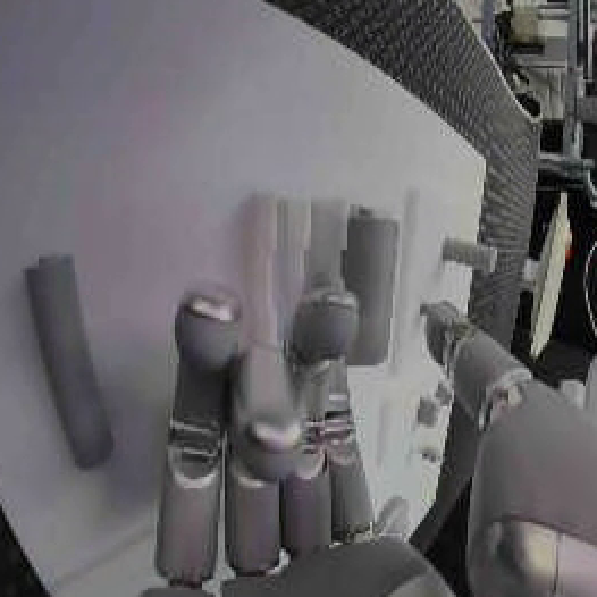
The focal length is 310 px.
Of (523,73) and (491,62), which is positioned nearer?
(491,62)

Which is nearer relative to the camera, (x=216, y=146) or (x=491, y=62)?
(x=216, y=146)

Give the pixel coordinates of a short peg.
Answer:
(64,362)

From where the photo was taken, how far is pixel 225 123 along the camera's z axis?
0.361 ft

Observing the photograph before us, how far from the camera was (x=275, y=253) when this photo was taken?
12.4cm

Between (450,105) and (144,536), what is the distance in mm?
302

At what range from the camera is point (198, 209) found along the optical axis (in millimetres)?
110

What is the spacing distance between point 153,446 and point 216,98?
10.6cm

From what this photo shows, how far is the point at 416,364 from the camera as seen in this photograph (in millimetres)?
231

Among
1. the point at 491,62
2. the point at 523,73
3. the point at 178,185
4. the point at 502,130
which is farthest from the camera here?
the point at 523,73

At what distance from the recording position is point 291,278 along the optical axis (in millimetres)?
127

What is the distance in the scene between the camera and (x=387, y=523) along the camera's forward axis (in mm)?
235

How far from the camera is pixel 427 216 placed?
206 mm

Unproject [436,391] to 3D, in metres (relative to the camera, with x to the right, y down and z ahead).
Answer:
(0.133, 0.071, 0.266)

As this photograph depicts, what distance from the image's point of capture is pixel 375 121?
15.8cm

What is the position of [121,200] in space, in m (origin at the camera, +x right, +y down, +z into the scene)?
(-0.058, -0.026, 0.092)

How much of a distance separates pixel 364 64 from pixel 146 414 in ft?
0.541
